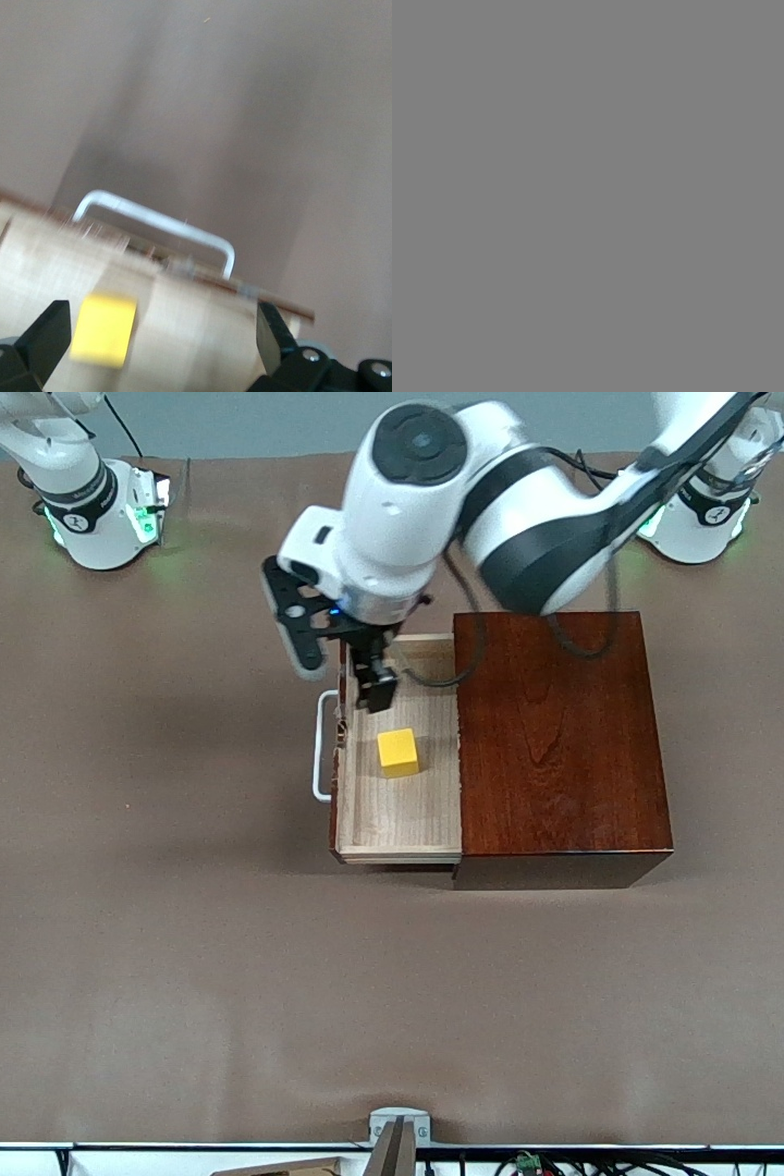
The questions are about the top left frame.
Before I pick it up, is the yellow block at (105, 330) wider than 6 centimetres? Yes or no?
No.
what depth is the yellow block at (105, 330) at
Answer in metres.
0.281 metres.
